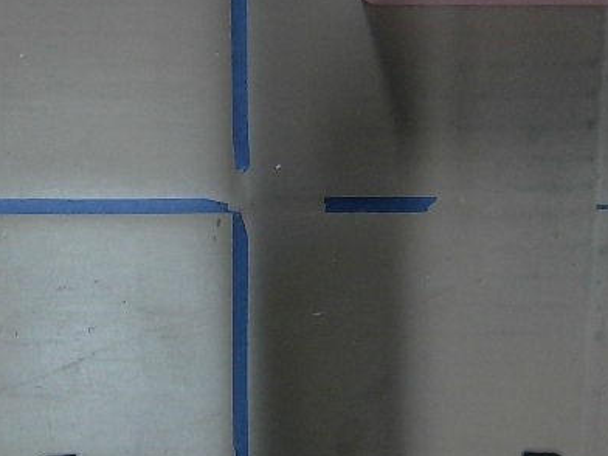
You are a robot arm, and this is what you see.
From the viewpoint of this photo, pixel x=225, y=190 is 0.473 metres away.
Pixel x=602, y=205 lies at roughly 0.499 metres from the camera.
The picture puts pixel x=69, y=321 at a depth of 0.476 metres.
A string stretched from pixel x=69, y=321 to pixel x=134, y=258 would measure 0.062 metres.
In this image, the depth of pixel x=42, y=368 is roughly 0.479 metres.
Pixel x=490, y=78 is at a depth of 0.480 metres.
